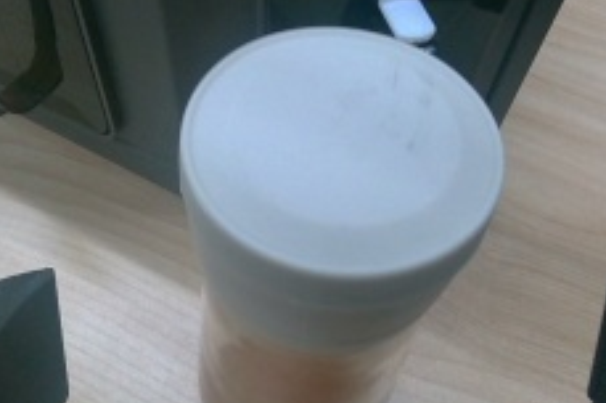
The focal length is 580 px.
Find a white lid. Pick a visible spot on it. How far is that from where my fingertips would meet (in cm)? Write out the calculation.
Where the fingertips would meet: pixel (322, 286), depth ≈ 11.2 cm
White lid: pixel (342, 152), depth ≈ 9.1 cm
Ahead = object depth - fingertip depth = 9.1 - 11.2 = -2.1 cm
Right of the fingertips ≈ 0.2 cm
Down from the fingertips ≈ -2.2 cm
Straight-line distance = √(ahead² + right² + down²) = √((-2.1)² + 0.2² + (-2.2)²) = 3.0 cm
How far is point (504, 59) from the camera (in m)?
0.202
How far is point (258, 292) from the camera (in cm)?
9.3
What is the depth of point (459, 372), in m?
0.204
